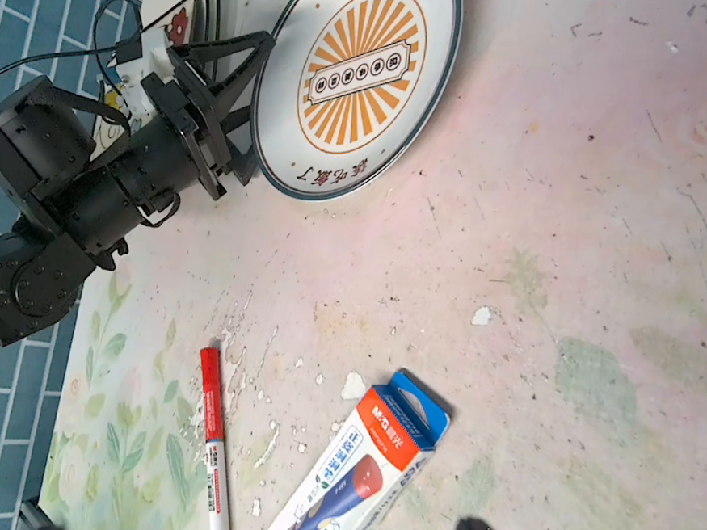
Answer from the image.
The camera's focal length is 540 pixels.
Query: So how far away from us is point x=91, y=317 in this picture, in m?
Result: Around 0.664 m.
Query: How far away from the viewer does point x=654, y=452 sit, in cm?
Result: It's about 27.9 cm away.
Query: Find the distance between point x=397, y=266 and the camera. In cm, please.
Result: The camera is 38.1 cm from point x=397, y=266.
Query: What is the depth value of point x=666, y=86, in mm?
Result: Estimated at 301 mm.
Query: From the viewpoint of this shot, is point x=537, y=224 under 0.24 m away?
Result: no
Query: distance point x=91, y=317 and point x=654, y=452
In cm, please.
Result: That's roughly 60.9 cm.
